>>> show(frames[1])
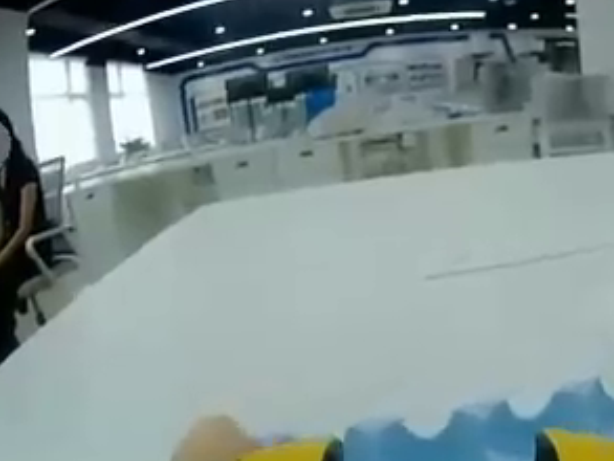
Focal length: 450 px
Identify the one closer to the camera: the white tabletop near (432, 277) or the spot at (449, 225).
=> white tabletop near (432, 277)
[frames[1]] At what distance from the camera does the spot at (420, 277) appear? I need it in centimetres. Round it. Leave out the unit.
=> 41
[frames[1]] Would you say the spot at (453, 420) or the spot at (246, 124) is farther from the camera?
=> spot at (246, 124)
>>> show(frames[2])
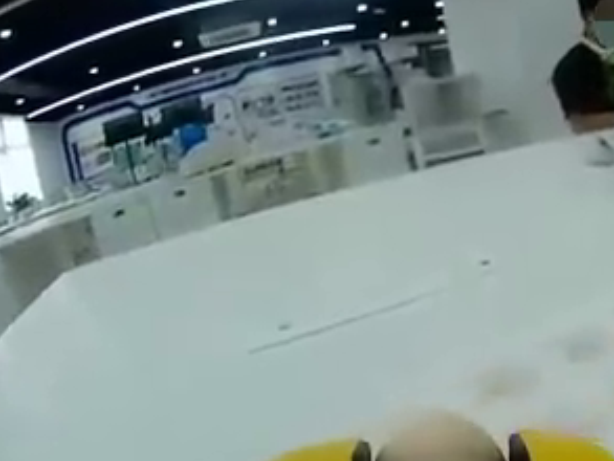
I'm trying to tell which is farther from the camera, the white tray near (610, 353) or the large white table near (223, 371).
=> large white table
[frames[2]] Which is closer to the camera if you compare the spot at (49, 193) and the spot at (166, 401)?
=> spot at (166, 401)
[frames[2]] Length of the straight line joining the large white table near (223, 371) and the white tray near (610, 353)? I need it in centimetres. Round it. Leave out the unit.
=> 28
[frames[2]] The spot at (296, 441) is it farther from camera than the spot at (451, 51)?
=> No.
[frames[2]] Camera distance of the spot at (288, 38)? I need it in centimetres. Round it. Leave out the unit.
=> 519
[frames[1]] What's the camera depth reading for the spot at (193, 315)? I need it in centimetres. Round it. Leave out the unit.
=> 43
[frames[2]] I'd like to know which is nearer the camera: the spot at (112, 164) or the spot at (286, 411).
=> spot at (286, 411)
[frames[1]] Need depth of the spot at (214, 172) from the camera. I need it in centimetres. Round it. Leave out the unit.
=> 275
